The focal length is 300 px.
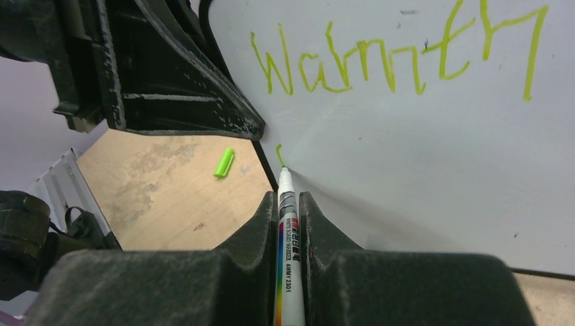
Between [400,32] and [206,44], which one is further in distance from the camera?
[206,44]

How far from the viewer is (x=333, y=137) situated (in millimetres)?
175

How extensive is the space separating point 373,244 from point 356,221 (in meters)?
0.029

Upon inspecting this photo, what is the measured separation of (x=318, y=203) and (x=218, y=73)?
4.52 inches

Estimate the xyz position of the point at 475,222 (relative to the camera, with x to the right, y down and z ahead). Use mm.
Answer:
(113, 34, 181)

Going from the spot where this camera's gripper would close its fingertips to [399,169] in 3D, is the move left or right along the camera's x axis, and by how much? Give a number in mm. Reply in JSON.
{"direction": "right", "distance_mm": 65}

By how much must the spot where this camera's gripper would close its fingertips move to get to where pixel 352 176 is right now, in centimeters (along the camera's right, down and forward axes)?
(4.1, -2.1, 4.2)

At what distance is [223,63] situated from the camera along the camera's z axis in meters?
0.167

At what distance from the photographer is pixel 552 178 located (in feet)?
0.476

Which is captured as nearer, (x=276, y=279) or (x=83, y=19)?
(x=276, y=279)

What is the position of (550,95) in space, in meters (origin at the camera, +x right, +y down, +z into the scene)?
(0.107, -0.030, 0.121)

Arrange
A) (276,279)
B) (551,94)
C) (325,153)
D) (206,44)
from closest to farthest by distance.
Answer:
(276,279) → (551,94) → (206,44) → (325,153)

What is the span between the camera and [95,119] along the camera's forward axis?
155 millimetres

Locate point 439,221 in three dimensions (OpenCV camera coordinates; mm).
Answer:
(95, 35, 190)

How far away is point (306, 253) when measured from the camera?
97 mm

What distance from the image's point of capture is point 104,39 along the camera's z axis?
0.440 ft

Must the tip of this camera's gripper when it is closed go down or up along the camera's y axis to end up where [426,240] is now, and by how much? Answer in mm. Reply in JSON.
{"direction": "down", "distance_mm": 26}

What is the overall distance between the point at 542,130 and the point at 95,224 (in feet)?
1.612

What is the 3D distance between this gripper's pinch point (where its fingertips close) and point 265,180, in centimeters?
20.0

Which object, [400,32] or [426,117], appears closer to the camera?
[400,32]

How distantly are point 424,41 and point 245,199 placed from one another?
0.262 m

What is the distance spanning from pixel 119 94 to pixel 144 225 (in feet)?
0.916

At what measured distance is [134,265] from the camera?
0.033 metres

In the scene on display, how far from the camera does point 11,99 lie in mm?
462

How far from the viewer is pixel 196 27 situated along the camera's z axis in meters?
0.162

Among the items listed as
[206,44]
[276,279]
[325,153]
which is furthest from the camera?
[325,153]

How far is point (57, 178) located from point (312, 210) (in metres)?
0.589
